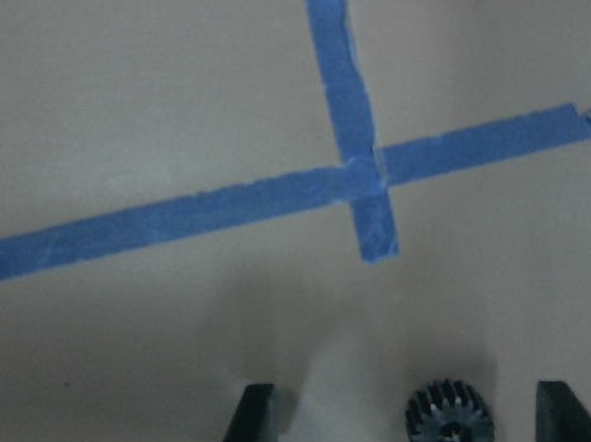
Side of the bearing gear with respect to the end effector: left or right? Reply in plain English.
In this image, the bearing gear sits on the gripper's right.
